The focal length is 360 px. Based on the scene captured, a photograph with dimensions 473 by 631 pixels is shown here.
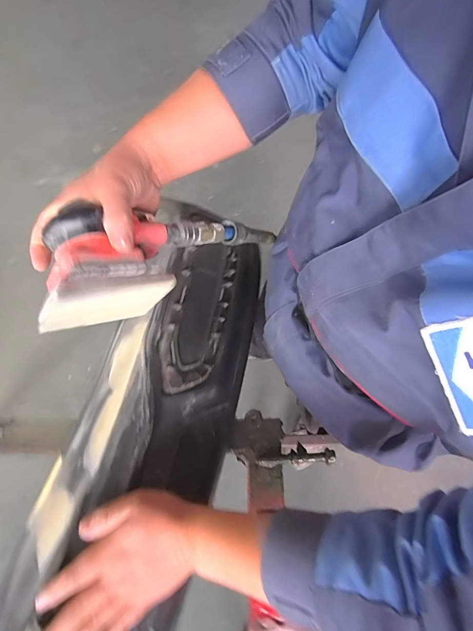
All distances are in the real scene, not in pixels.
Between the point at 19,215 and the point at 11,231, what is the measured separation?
93 mm

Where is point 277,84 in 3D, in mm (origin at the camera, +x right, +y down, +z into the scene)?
(40, -223, 352)

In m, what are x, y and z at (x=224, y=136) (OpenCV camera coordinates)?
(-0.012, -0.182, 0.368)

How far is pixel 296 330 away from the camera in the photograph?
40.4 centimetres

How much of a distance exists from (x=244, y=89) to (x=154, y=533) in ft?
1.412

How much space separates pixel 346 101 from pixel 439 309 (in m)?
0.152

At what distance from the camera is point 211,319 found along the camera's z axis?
51.1cm

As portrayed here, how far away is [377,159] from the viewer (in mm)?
244

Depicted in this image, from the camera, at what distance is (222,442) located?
44.9cm

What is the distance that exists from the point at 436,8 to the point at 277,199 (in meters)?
1.434

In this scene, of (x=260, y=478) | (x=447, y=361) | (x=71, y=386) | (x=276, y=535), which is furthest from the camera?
(x=71, y=386)

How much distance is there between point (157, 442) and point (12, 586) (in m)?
0.198

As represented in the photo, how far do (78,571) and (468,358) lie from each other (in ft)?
1.215

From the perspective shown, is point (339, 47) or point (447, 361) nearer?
point (447, 361)

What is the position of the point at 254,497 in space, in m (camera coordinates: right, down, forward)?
(0.021, 0.221, 0.439)

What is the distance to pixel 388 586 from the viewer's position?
236mm

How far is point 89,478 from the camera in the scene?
0.384 meters

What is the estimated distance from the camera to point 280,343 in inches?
16.95

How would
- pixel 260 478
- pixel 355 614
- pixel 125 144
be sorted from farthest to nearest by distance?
pixel 260 478 → pixel 125 144 → pixel 355 614

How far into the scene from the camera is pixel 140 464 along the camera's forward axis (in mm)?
401

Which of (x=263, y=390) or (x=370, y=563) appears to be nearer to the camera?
(x=370, y=563)

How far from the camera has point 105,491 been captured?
382 mm

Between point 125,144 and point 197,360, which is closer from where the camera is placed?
point 125,144
